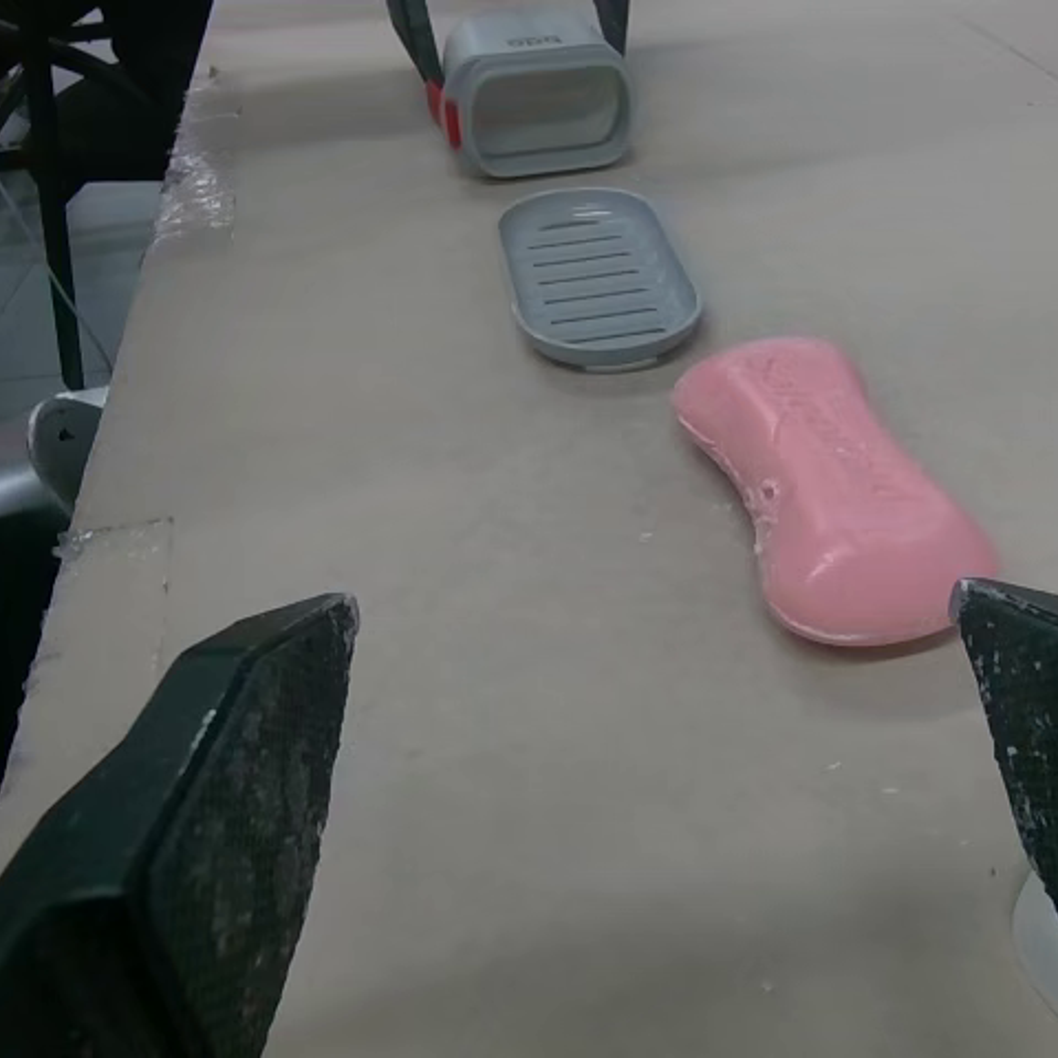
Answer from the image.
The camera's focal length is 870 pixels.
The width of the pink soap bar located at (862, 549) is 1.4 inches.
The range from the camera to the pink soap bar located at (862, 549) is 6.2 inches.
